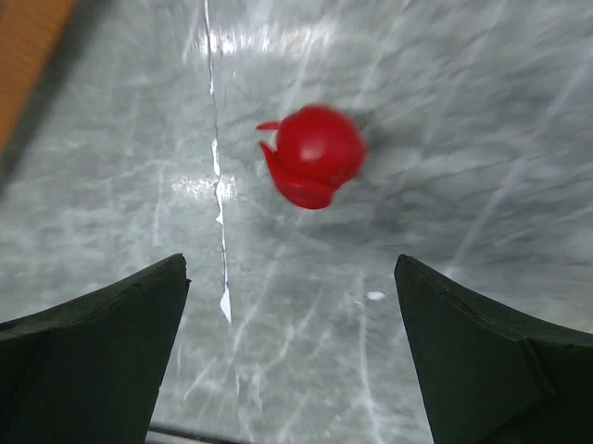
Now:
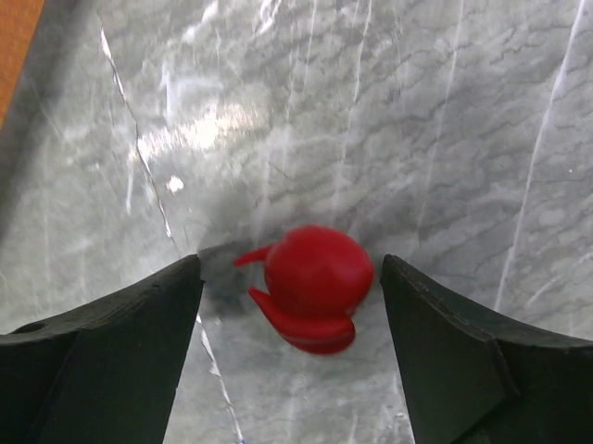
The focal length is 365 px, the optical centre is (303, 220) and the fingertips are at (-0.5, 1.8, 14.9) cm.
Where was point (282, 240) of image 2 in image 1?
[297, 110]
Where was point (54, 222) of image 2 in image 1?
[122, 54]
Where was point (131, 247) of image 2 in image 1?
[179, 94]
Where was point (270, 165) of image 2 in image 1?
[311, 52]
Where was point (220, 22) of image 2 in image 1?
out of view
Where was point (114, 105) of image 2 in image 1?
out of view
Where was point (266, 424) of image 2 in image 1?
[248, 275]
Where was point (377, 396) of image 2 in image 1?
[343, 281]
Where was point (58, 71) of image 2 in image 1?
out of view
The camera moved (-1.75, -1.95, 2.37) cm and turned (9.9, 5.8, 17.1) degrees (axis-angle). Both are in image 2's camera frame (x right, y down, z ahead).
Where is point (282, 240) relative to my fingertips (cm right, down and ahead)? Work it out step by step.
In image 1: (297, 110)
Lens distortion: small
Without the rotation = (297, 110) rotated by (-9.9, -5.8, -17.1) degrees = (239, 186)
Shift in y = 186 - 240 = -54 px
Pixels from centre = 186 - 220 = -34 px
Depth = (focal length * move down - pixels from centre * move ahead) / shift = (365 * (-1.95) - (-34) * 2.37) / (-54) = (-711.75 - (-80.58)) / (-54) = -631.17 / (-54) = 11.7 cm
Right of the camera = (x - centre x) * depth / focal length = (282 - 303) * 11.7 / 365 = -0.7 cm
Down from the camera = (y - centre y) * depth / focal length = (240 - 220) * 11.7 / 365 = 0.6 cm
Offset = (right, down, depth) - fingertips = (-0.7, 0.6, 11.7) - (-0.5, 1.8, 14.9) = (-0.2, -1.2, -3.2) cm
Is that point where the fingertips would close? no
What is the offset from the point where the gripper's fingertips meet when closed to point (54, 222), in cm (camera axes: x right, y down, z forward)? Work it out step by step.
In image 1: (122, 54)
Lens distortion: small
Without the rotation = (122, 54) rotated by (-9.9, -5.8, -17.1) degrees = (51, 182)
Shift in y = 182 - 222 = -40 px
Pixels from centre = 182 - 220 = -38 px
Depth = (focal length * move down - pixels from centre * move ahead) / shift = (365 * (-1.95) - (-38) * 2.37) / (-40) = (-711.75 - (-90.06)) / (-40) = -621.69 / (-40) = 15.5 cm
Right of the camera: about -10.7 cm
Down from the camera: about 0.1 cm
Offset = (right, down, depth) - fingertips = (-10.7, 0.1, 15.5) - (-0.5, 1.8, 14.9) = (-10.2, -1.7, 0.6) cm
Is that point where the fingertips would close? no
